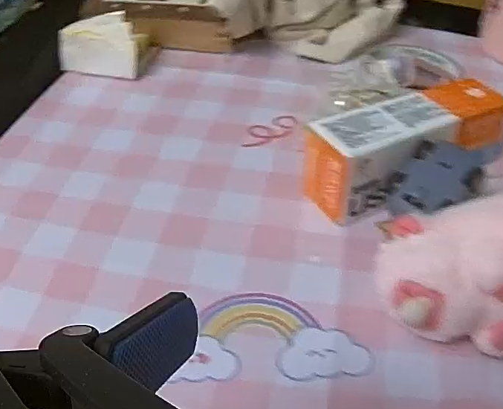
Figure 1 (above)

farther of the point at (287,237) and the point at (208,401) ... The point at (287,237).
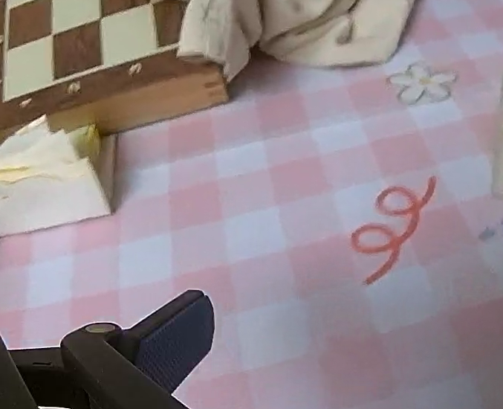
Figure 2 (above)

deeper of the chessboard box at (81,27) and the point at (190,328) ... The chessboard box at (81,27).
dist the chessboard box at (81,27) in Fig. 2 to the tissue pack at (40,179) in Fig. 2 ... 3.6 in.
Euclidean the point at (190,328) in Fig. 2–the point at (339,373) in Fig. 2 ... 3.7 in.
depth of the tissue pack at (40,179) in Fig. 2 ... 10.6 in.
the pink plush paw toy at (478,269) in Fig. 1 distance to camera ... 9.2 in.
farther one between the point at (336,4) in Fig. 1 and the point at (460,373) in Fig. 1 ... The point at (336,4) in Fig. 1.
